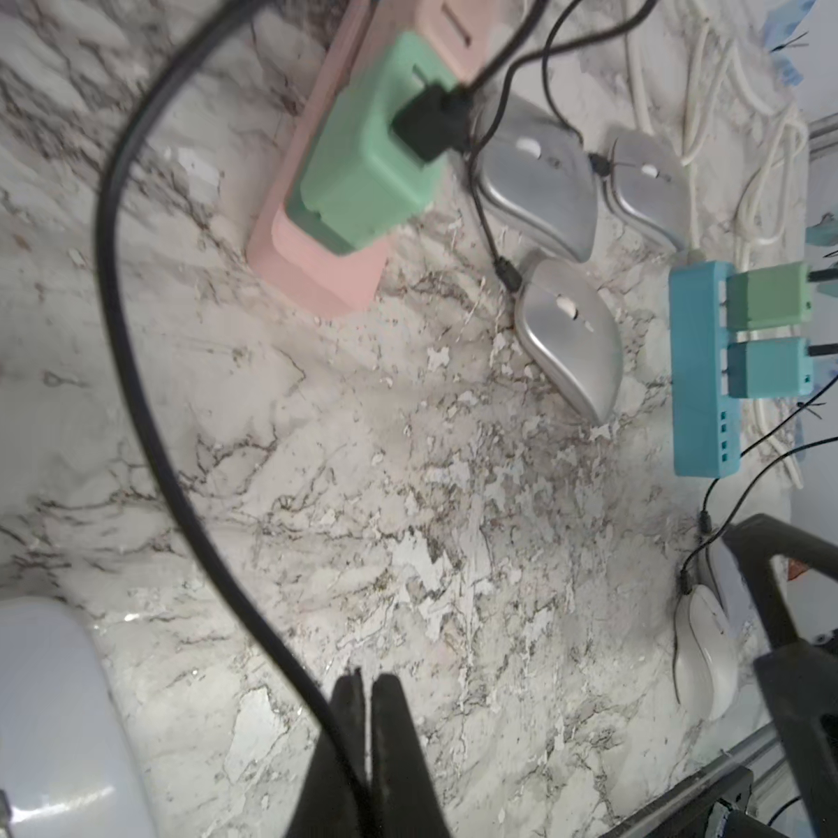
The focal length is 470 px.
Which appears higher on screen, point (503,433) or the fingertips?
Point (503,433) is higher in the image.

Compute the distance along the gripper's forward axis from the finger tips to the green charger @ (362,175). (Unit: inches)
3.0 in or so.

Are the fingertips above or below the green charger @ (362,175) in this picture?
The fingertips appear below the green charger @ (362,175) in the picture.

